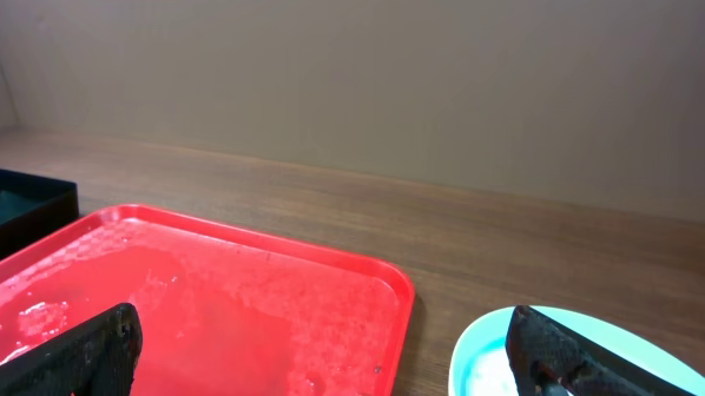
Question: My fingers vs the red tray seen at (274,312): how far apart, left to right?
1) left 0.047 m
2) right 0.047 m
Answer: 1

Question: How much approach distance remains between the fingertips and the red tray seen at (274,312)?
1) 0.197 m
2) 0.416 m
3) 0.877 m
Answer: 1

